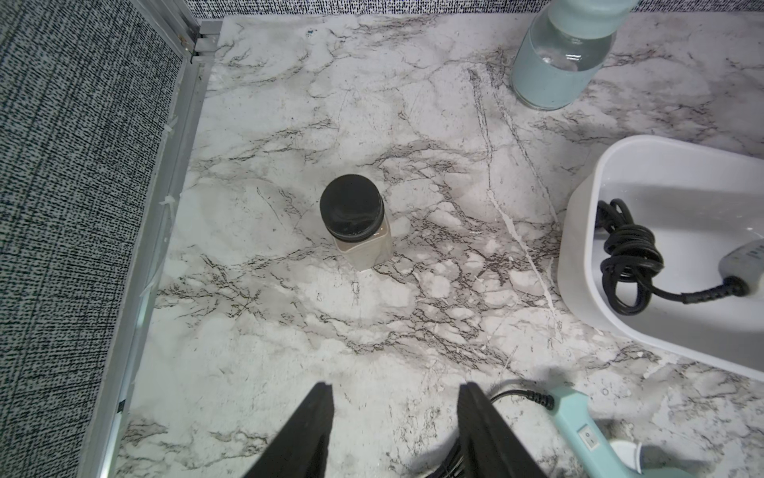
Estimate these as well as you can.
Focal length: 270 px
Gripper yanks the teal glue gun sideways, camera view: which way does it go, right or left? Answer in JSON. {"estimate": "left"}
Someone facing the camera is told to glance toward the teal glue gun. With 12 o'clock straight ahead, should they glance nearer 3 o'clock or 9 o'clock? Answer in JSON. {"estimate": "9 o'clock"}
